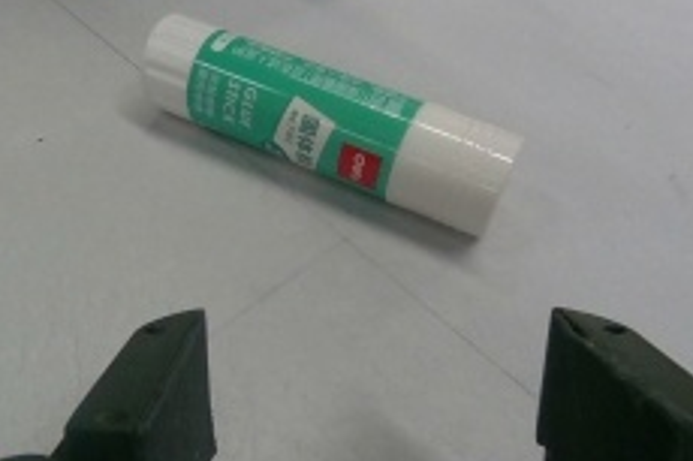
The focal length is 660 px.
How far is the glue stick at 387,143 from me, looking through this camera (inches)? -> About 6.0 inches.
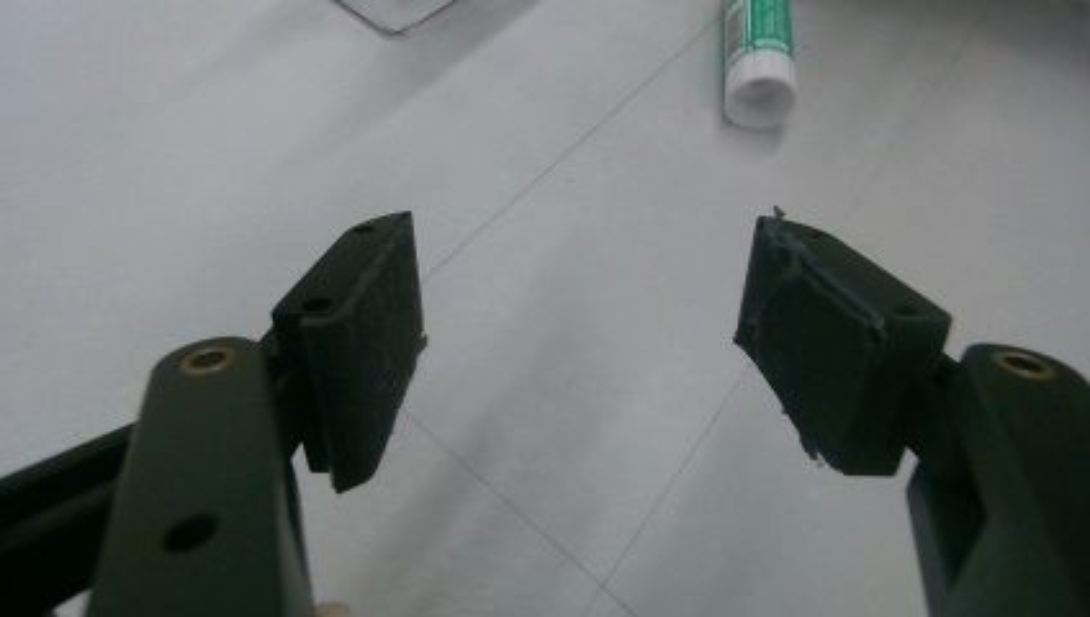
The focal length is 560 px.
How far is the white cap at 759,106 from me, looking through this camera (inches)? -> About 8.3 inches.
